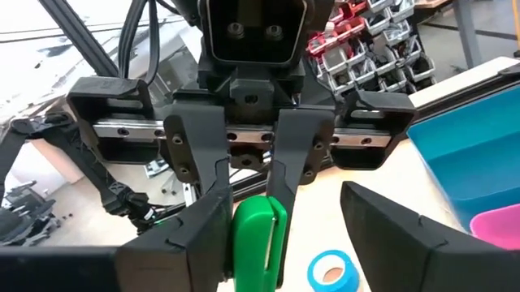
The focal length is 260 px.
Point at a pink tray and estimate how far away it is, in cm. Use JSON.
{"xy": [496, 224], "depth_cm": 25.4}
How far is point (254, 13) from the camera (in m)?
0.123
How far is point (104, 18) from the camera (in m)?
3.493
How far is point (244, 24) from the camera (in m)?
0.127
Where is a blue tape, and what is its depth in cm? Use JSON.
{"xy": [351, 272], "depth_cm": 32.0}
